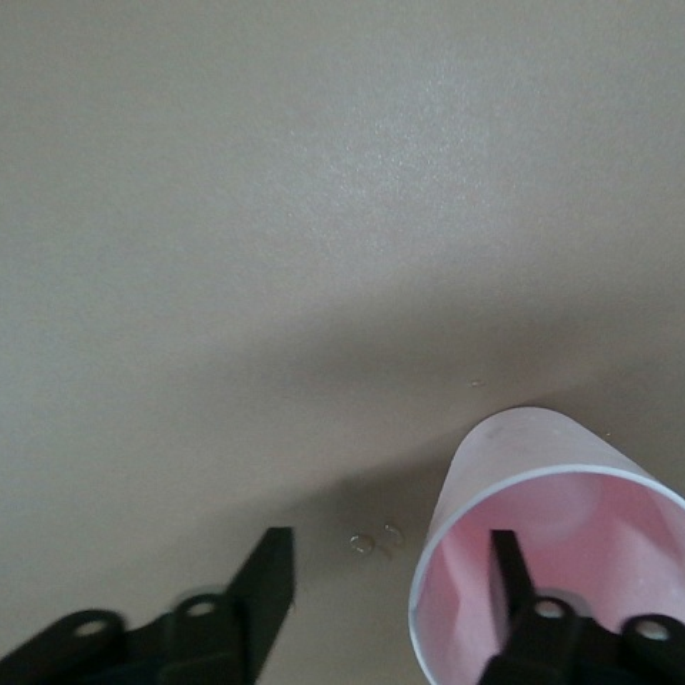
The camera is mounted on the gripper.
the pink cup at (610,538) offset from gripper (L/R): 7.4 centimetres right
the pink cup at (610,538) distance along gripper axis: 2.5 centimetres
